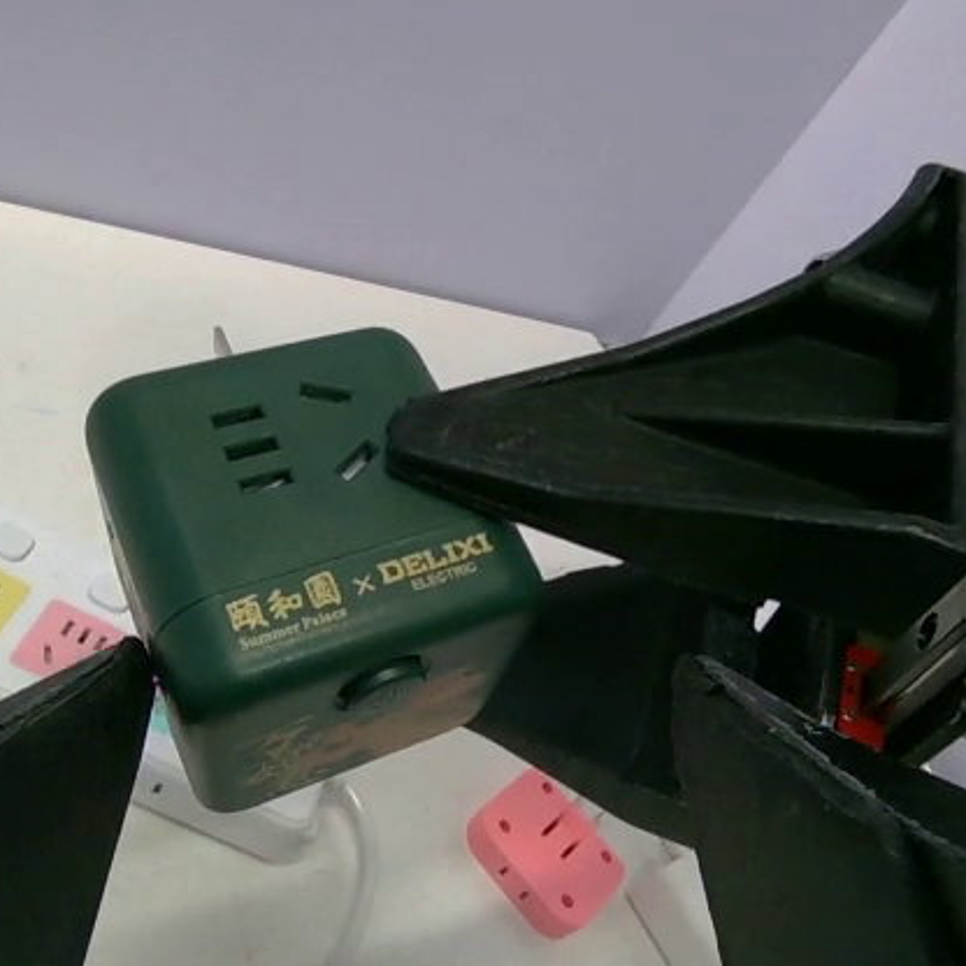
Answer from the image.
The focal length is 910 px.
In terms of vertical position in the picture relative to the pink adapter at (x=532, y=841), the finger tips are further up.
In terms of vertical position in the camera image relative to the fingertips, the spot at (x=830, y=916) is further down.
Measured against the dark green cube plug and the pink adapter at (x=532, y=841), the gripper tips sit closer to the dark green cube plug.
